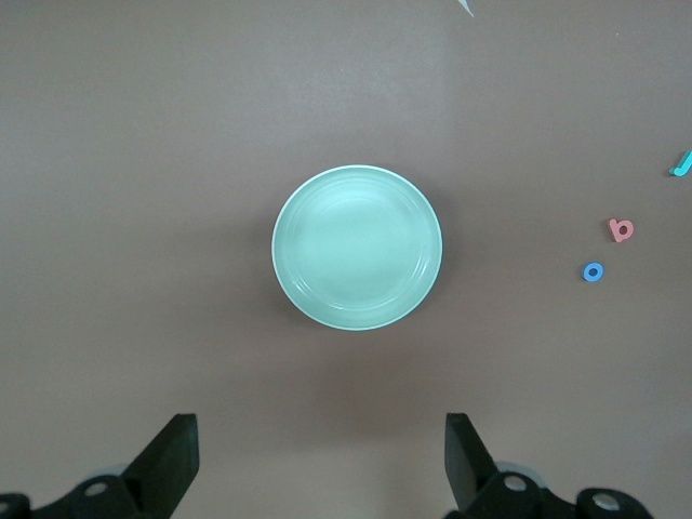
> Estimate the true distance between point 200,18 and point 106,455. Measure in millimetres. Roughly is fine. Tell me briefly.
Best guess: 578mm.
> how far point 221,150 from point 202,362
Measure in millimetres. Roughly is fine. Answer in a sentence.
That's roughly 273mm.
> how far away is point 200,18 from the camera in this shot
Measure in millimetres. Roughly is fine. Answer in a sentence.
Its depth is about 441mm.
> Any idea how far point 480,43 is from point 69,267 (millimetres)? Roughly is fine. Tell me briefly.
Approximately 548mm.
